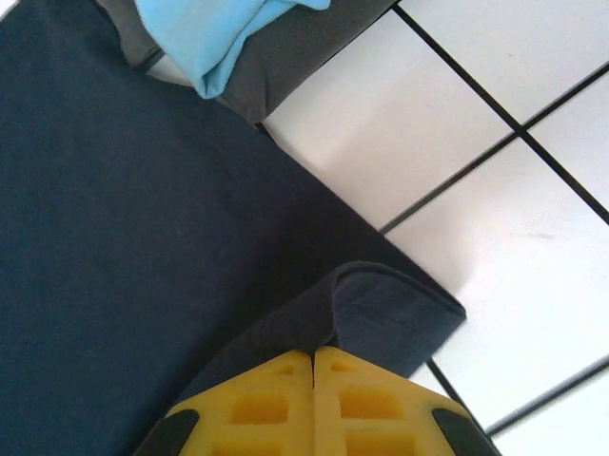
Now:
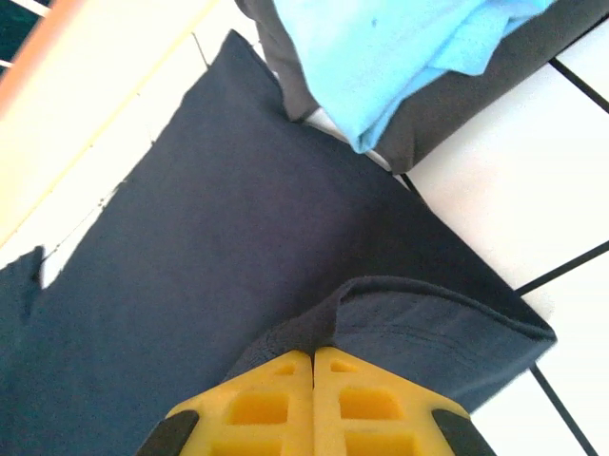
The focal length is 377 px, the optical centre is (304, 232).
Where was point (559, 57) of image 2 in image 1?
[399, 4]
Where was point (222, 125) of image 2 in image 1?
[45, 72]
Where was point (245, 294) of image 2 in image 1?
[90, 273]
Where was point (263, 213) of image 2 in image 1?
[105, 176]
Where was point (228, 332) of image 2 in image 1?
[73, 320]
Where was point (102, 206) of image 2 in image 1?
out of view
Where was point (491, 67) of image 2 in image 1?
[338, 6]
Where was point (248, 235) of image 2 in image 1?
[89, 203]
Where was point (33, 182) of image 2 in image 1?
out of view
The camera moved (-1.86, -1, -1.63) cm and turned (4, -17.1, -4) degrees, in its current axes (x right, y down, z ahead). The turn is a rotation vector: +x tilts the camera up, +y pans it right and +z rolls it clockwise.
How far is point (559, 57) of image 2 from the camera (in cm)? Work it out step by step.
In image 1: (399, 4)
Lens distortion: small
Corrected for the turn = (399, 4) rotated by (-4, 17.1, 4) degrees = (543, 22)
Shift in y = 22 − 57 = -35 px
Pixels from centre = 22 − 232 = -210 px
Depth = (focal length × move down − pixels from centre × move ahead) ÷ shift = (377 × (-1) − (-210) × (-1.63)) ÷ (-35) = (-377 − 342.3) ÷ (-35) = -719.3 ÷ (-35) = 20.6 cm
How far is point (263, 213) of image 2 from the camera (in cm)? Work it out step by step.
In image 1: (105, 176)
Lens distortion: small
Corrected for the turn = (105, 176) rotated by (-4, 17.1, 4) degrees = (236, 198)
Shift in x = 236 − 263 = -27 px
Pixels from centre = 236 − 304 = -68 px
Depth = (focal length × move right − pixels from centre × move ahead) ÷ shift = (377 × (-1.86) − (-68) × (-1.63)) ÷ (-27) = (-701.22 − 110.84) ÷ (-27) = -812.06 ÷ (-27) = 30.1 cm
